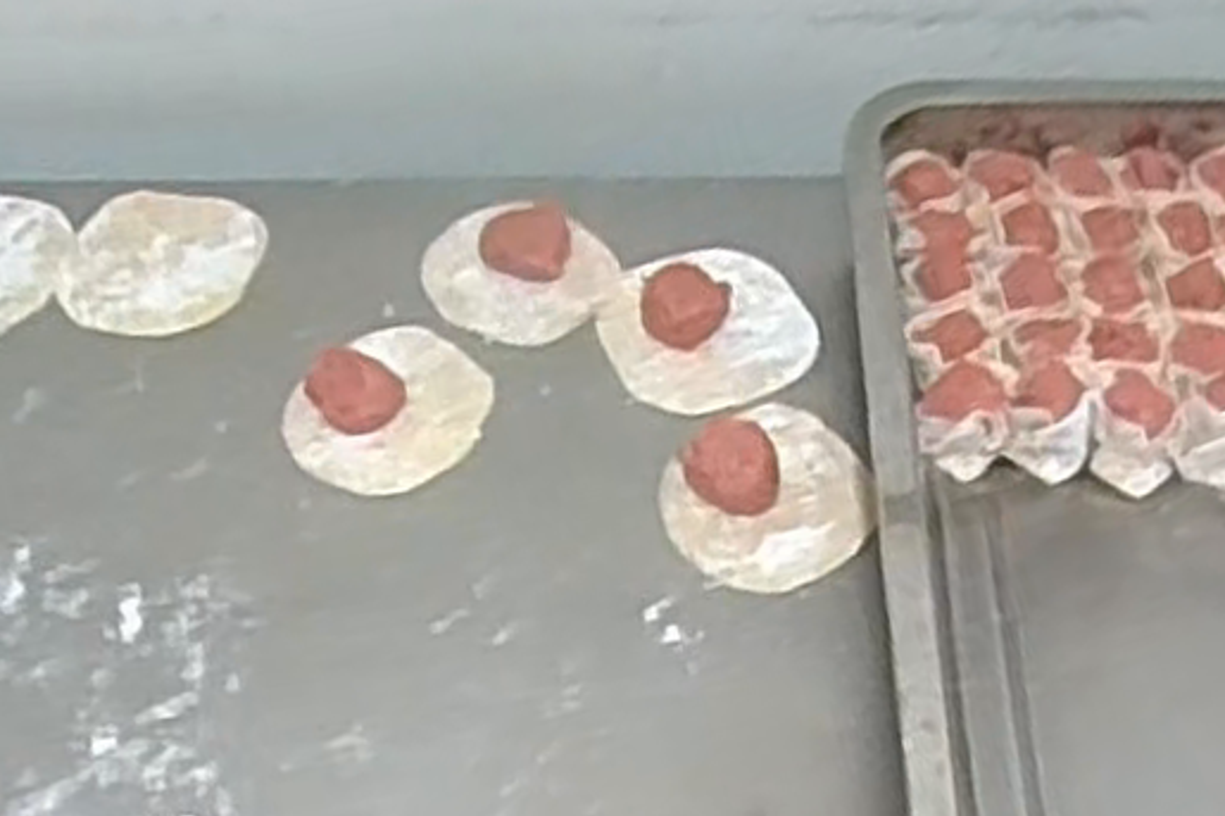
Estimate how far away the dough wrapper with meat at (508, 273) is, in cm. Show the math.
Edges: (419, 273), (621, 273)
Real size ≈ 8.3 cm
Size in the image = 621 - 419 = 202 px
Focal length ≈ 1700 px
Depth = focal length · real size / size in the image = 1700 · 8.3 / 202 = 69.9 cm
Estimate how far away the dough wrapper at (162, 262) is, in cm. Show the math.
Edges: (61, 264), (261, 262)
Real size ≈ 8.5 cm
Size in the image = √((261 - 61)² + (264 - 262)²) = 200 px
Depth = focal length · real size / size in the image = 1700 · 8.5 / 200 = 72.2 cm
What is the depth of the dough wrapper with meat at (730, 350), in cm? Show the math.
Edges: (595, 330), (819, 330)
Real size ≈ 8.9 cm
Size in the image = 819 - 595 = 224 px
Depth = focal length · real size / size in the image = 1700 · 8.9 / 224 = 67.5 cm
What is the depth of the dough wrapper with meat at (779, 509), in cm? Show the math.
Edges: (656, 498), (871, 498)
Real size ≈ 7.9 cm
Size in the image = 871 - 656 = 215 px
Depth = focal length · real size / size in the image = 1700 · 7.9 / 215 = 62.5 cm
